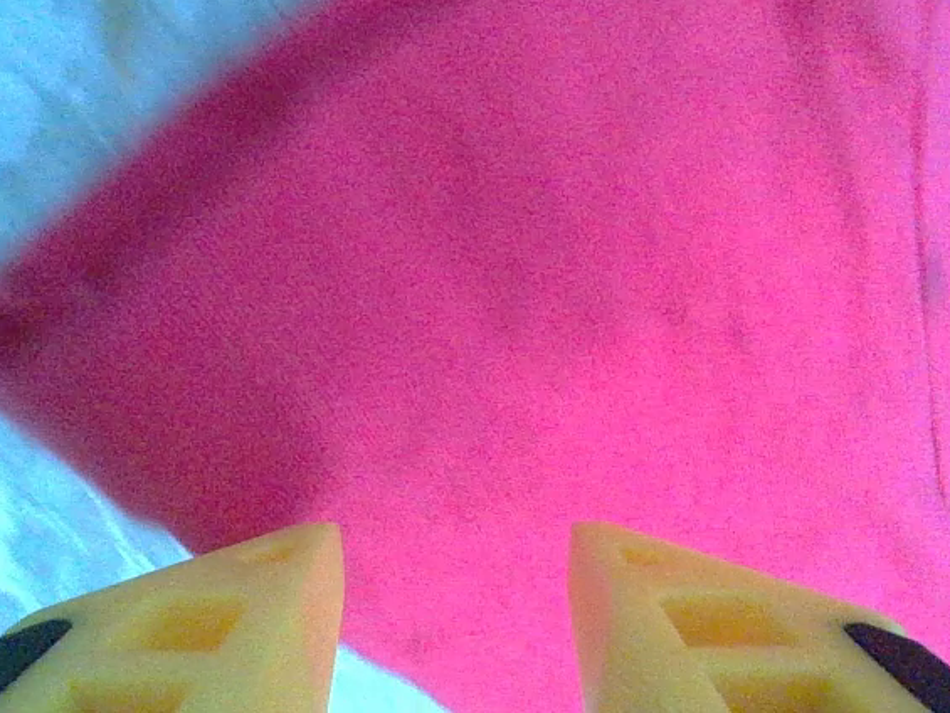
Do we move right or left to line up with the red cloth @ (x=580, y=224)?

right

Would you say the end effector should go up or down, in its camera view, to point directly at the red cloth?

up

